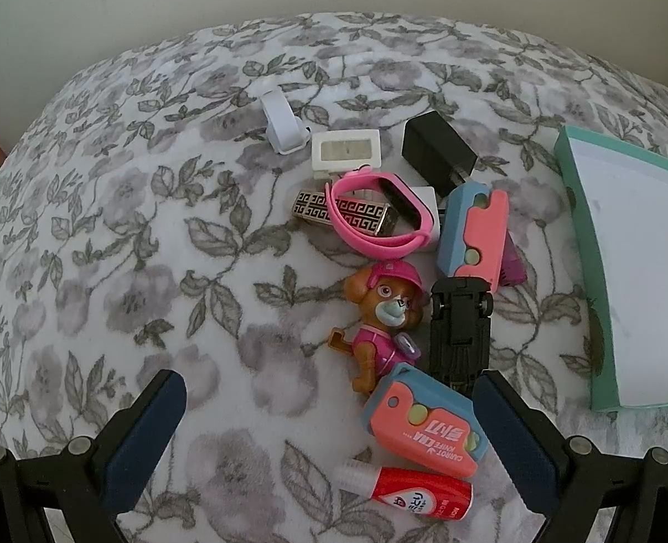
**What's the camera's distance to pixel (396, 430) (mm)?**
145 mm.

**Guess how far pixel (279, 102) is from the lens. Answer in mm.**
247 mm.

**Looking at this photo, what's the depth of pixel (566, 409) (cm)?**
16.5 cm.

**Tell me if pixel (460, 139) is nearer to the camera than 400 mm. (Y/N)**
Y.

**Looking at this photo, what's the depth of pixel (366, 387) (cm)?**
17.2 cm.

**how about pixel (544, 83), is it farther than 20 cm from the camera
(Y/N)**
Y.

